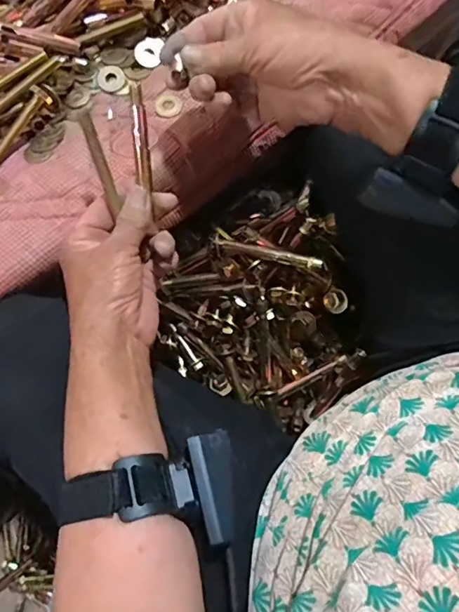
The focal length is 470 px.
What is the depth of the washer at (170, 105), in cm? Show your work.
Endpoints: (154, 105), (182, 105)
Actual span ~ 2.5 cm
Span in the image = 182 - 154 = 28 px
Depth = focal length * actual span / span in the image = 470 * 2.5 / 28 = 42.0 cm
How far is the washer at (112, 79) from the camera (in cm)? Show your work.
Endpoints: (96, 80), (127, 80)
Actual span ~ 2.8 cm
Span in the image = 127 - 96 = 31 px
Depth = focal length * actual span / span in the image = 470 * 2.8 / 31 = 42.5 cm
